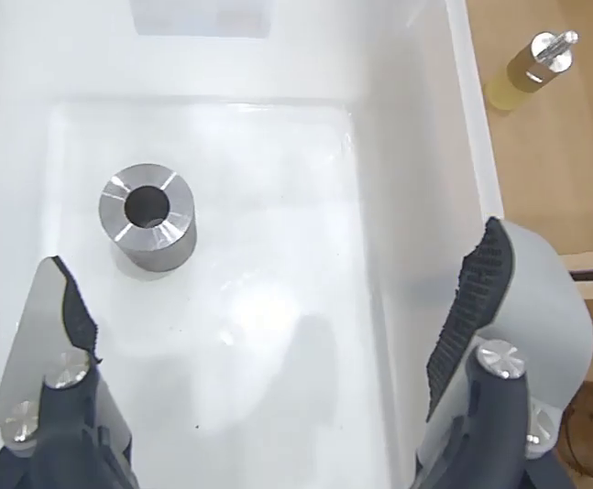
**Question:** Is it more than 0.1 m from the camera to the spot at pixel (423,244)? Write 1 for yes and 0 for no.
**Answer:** 1

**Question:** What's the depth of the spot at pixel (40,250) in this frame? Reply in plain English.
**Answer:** Roughly 0.214 m from the viewpoint.

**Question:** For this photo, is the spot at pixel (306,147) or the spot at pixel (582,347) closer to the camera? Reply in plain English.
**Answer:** Going with the spot at pixel (582,347).

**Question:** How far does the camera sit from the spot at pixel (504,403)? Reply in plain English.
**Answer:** Maybe 0.077 m.

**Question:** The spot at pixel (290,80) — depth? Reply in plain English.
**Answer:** 0.237 m from the camera.

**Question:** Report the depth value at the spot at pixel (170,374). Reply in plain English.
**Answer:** Depth: 0.214 m.

